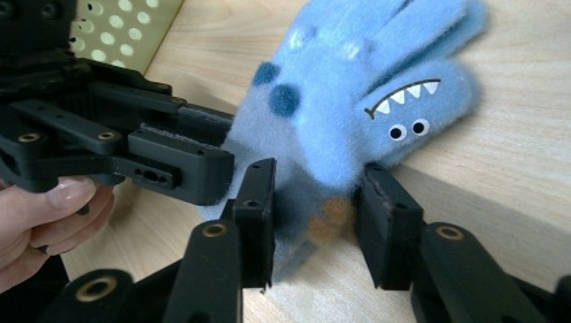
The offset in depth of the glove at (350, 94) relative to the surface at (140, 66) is -5.8 in.
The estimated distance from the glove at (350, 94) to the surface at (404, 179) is 1.4 in.
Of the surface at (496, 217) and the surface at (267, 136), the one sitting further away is the surface at (267, 136).
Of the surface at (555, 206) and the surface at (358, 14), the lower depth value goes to the surface at (555, 206).
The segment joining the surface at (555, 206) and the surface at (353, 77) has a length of 2.8 in.
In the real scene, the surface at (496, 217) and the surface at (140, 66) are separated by 10.6 in, point to point.
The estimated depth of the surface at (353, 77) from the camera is 4.2 in.
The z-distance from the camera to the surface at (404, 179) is 4.1 in.
